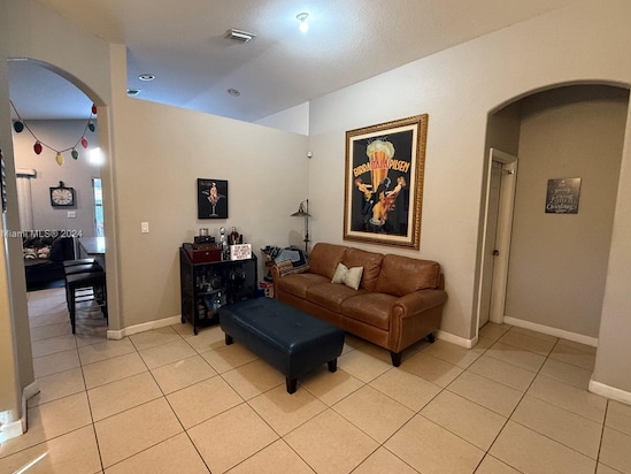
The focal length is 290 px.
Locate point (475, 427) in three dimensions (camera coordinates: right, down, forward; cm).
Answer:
(110, 132, 210)

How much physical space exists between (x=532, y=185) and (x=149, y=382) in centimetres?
460

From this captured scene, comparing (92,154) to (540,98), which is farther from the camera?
(92,154)

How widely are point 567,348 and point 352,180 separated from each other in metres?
3.09

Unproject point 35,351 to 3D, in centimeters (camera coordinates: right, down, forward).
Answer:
(-284, 115, 285)

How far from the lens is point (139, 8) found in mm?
2380

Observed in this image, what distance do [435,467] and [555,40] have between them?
338cm

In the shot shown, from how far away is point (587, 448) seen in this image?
77.5 inches

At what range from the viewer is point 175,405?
85.9 inches

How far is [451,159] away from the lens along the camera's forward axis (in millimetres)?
3235

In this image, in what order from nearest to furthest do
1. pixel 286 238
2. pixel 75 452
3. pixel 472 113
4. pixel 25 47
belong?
pixel 75 452 < pixel 25 47 < pixel 472 113 < pixel 286 238

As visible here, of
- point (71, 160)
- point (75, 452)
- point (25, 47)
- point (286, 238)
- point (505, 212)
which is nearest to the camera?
point (75, 452)

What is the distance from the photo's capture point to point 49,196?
5983 millimetres

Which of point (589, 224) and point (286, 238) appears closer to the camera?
point (589, 224)

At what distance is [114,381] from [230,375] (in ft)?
3.16

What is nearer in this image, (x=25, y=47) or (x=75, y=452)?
(x=75, y=452)

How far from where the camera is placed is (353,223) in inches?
165

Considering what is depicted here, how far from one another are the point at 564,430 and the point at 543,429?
144 millimetres

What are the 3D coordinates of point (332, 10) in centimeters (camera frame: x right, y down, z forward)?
(14, -193, 250)

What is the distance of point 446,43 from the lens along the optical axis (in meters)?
3.05

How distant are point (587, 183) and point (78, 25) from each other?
5.34 meters

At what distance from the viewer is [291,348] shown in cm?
229

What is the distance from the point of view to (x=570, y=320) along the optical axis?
3501 mm
